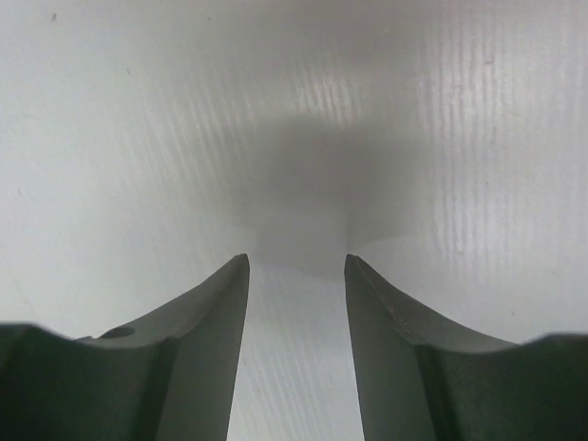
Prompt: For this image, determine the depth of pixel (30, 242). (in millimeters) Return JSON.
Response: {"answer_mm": 204}

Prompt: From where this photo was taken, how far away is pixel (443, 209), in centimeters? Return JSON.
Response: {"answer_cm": 15.6}

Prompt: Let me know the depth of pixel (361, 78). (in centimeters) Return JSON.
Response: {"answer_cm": 14.9}

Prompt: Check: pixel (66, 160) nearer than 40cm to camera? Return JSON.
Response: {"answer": true}

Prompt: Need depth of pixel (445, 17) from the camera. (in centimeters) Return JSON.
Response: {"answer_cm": 13.6}

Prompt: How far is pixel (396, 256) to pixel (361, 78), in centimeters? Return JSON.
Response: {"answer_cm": 7.7}

